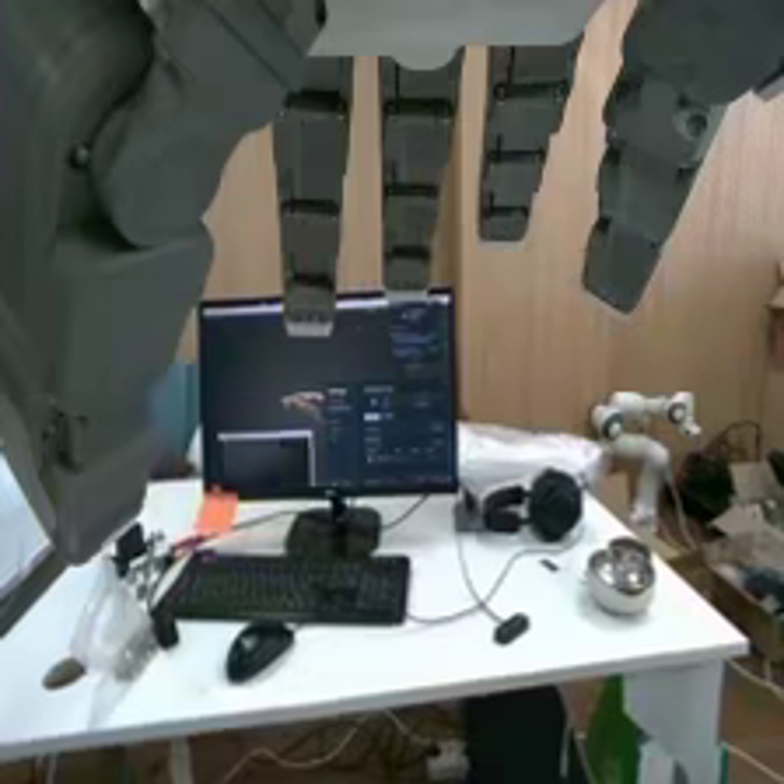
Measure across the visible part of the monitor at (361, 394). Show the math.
True size ≈ 53.1 cm
Opposite edges: (200, 400), (452, 392)
Size in pixels = √((452 - 200)² + (400 - 392)²) = 252 px
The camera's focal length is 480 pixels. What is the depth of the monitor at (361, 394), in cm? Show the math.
Depth = focal length · true size / size in pixels = 480 · 53.1 / 252 = 101.1 cm
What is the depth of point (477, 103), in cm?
243.7
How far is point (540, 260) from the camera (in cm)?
256.3
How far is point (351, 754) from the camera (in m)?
1.553
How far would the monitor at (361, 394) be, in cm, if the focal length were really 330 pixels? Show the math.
Depth = focal length · true size / size in pixels = 330 · 53.1 / 252 = 69.5 cm
